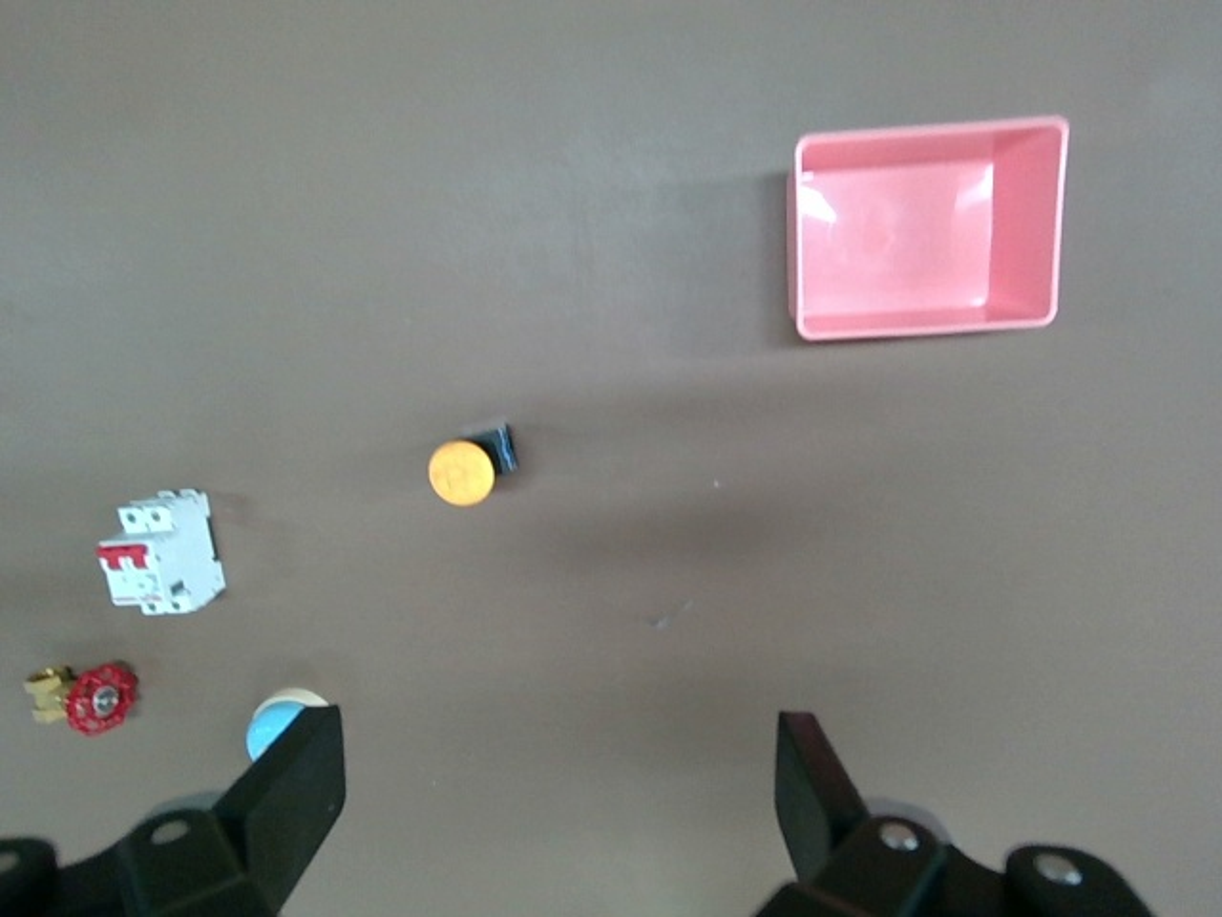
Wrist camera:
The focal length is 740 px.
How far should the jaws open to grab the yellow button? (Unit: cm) 3.7
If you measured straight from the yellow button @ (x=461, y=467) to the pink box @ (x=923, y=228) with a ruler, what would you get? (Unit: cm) 32.7
